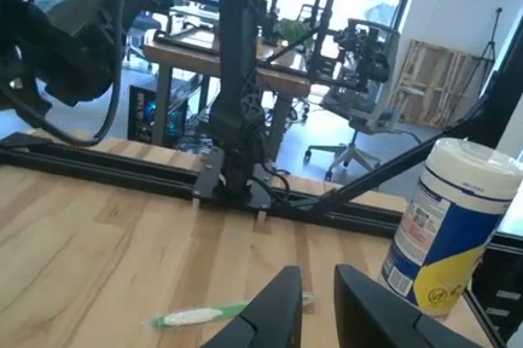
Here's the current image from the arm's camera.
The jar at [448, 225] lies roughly 38.5 centimetres from the fingertips.
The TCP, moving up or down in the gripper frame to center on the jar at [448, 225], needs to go 12.1 centimetres down.
